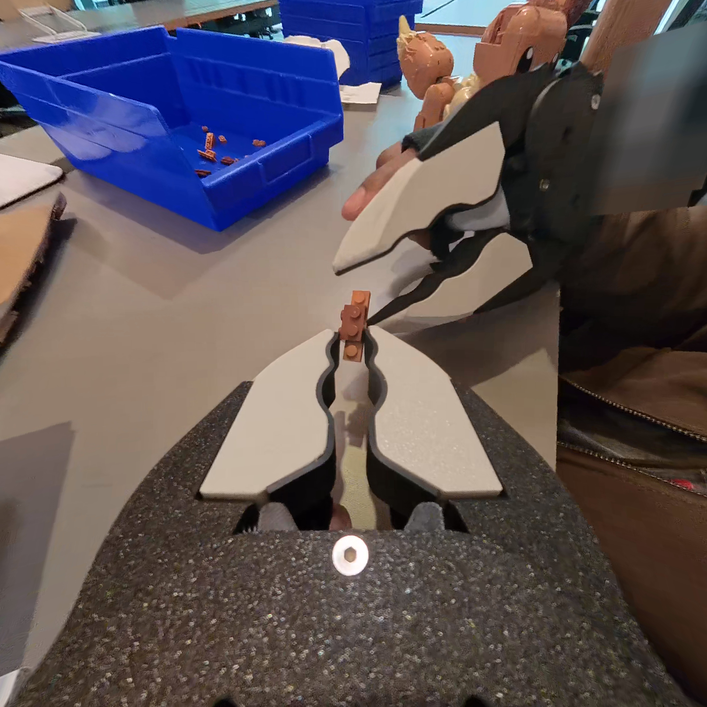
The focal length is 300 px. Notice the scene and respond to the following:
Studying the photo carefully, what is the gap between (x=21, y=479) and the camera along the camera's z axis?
159 mm

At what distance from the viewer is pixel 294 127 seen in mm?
375

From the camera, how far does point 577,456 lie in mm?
185

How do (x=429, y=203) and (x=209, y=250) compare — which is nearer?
(x=429, y=203)

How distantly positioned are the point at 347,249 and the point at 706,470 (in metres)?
0.231

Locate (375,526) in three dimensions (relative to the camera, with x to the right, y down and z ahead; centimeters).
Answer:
(1.1, 8.6, 14.7)

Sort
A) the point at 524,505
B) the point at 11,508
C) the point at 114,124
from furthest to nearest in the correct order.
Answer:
the point at 114,124
the point at 11,508
the point at 524,505

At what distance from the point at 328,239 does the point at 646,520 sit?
29.5 cm

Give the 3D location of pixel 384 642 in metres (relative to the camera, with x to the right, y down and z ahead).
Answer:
(0.004, 0.040, 0.041)

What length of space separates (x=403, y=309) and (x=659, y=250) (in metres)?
0.215

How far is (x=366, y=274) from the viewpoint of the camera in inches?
10.12

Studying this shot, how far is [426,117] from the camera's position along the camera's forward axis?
1.199 feet

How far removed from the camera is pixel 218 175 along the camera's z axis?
255 millimetres

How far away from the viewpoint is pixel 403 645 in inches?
1.59

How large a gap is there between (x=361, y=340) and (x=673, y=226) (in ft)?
0.819

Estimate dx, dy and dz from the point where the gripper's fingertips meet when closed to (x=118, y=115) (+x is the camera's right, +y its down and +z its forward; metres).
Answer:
(-0.183, -0.177, 0.088)

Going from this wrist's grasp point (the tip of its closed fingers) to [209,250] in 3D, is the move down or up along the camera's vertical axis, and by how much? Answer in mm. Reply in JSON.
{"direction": "up", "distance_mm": 87}

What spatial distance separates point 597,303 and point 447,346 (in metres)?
0.147

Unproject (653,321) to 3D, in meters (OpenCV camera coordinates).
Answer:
(0.252, -0.027, 0.250)

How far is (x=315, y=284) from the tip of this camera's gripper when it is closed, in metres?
0.120

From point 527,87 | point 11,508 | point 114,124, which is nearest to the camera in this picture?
point 527,87

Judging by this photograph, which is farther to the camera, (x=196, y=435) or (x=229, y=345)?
(x=229, y=345)

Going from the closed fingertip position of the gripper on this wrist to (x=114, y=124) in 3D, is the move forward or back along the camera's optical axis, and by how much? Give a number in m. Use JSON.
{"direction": "forward", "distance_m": 0.102}

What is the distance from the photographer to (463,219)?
16.3cm

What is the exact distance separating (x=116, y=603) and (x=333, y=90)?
42.7 cm

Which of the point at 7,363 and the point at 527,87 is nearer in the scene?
the point at 527,87

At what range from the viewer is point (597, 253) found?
0.697 ft
